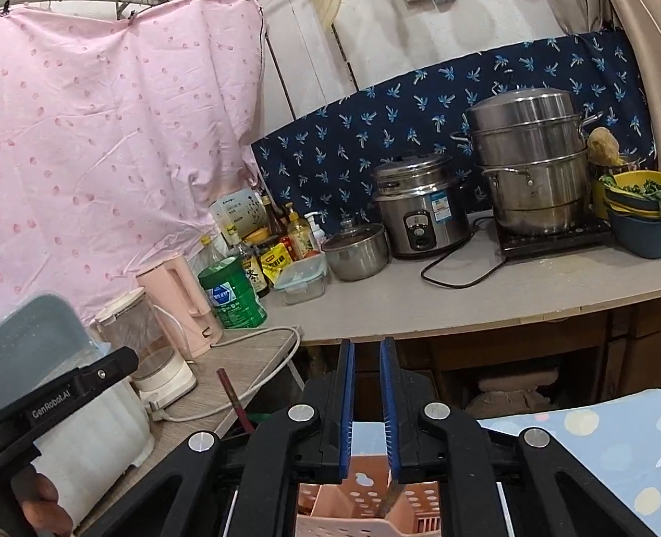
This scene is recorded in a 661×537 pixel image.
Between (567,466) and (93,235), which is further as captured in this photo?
(93,235)

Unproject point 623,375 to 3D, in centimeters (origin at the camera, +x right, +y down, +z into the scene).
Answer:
(74.1, 28.1, 53.7)

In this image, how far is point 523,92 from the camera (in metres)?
0.521

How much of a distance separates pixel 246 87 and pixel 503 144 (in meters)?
0.982

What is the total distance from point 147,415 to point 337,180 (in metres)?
0.976

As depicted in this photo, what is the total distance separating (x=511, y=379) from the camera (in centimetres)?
88.5

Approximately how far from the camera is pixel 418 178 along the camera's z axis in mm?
776

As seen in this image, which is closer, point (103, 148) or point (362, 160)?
point (103, 148)

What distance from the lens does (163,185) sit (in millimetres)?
873

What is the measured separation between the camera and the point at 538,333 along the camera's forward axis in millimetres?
567

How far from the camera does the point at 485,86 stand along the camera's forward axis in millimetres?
797

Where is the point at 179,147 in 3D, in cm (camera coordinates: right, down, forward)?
(-51.4, -39.8, 94.7)

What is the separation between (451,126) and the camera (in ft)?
2.952

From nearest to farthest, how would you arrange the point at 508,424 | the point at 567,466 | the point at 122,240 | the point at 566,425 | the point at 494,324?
the point at 567,466 < the point at 566,425 < the point at 508,424 < the point at 494,324 < the point at 122,240

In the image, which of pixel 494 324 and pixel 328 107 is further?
pixel 328 107

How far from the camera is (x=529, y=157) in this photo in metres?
0.548

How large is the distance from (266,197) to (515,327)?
35.41 inches

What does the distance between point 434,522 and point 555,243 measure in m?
0.611

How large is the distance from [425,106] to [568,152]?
0.515 metres

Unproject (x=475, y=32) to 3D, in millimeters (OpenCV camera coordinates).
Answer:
(470, -821, 810)

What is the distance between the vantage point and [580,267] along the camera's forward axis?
52.0 cm

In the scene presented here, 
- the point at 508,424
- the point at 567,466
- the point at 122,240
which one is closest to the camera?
the point at 567,466

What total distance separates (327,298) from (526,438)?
792mm
